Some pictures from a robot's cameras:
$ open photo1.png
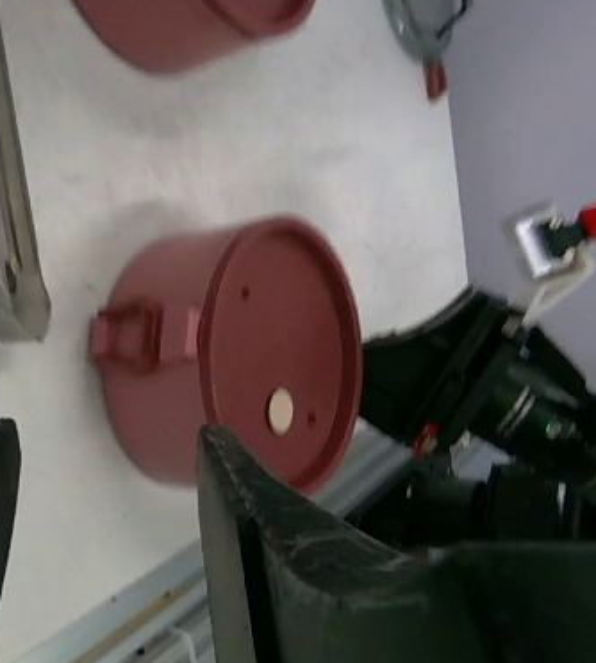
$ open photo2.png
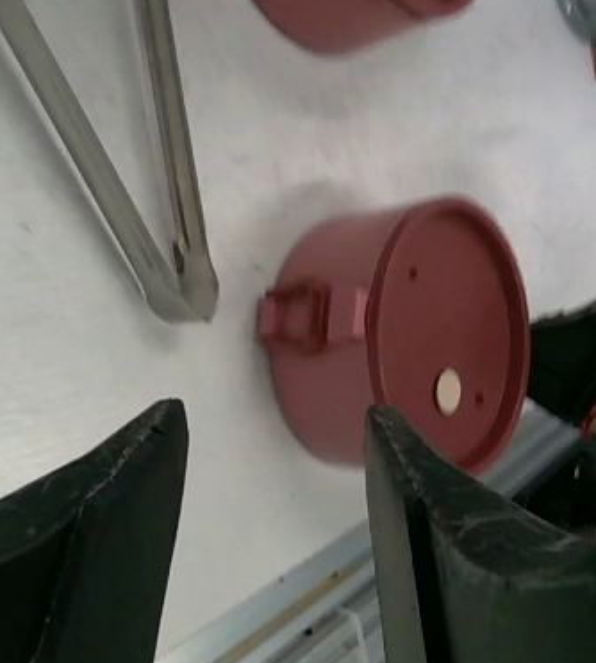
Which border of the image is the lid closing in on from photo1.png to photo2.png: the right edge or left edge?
Right edge
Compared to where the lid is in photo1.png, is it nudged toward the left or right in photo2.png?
Right
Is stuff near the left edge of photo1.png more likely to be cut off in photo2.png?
No
